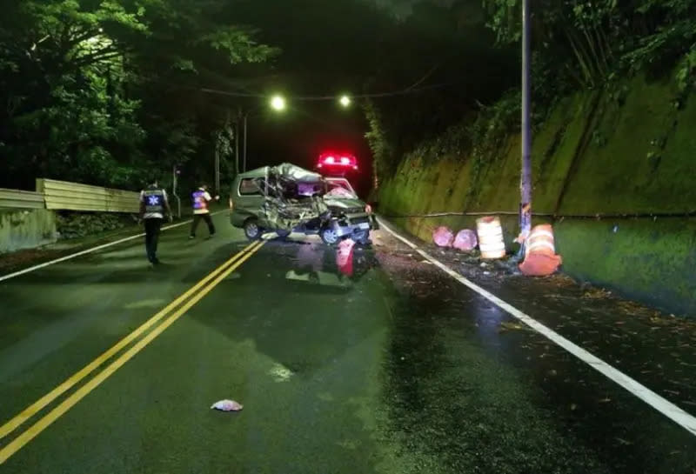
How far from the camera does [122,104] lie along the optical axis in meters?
25.2

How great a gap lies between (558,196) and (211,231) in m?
11.3

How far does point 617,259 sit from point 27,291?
9.50m

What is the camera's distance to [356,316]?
8.39 m

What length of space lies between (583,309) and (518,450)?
17.4ft

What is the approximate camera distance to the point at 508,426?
4.50m

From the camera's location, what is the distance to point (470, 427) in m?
4.49

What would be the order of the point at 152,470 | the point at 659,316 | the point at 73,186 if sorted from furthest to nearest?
the point at 73,186 > the point at 659,316 > the point at 152,470

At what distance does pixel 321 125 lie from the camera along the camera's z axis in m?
64.8

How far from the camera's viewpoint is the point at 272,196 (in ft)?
63.8

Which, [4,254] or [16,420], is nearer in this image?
[16,420]

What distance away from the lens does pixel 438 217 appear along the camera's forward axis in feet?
74.5

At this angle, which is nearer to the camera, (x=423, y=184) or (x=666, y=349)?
(x=666, y=349)

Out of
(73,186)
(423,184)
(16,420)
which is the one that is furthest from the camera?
(423,184)

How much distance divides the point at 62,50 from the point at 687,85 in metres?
18.9

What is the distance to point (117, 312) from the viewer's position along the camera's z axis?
28.1ft

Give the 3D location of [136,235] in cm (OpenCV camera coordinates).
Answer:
(-723, -6, 2152)

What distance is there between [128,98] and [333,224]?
1489cm

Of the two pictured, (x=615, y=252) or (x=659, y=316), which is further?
(x=615, y=252)

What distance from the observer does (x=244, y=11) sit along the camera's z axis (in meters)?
25.2

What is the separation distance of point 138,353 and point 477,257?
10.4 m

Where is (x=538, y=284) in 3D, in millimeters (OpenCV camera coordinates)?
(3371, 848, 11172)

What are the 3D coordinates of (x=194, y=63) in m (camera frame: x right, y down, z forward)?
(-6.09, -6.90, 24.98)
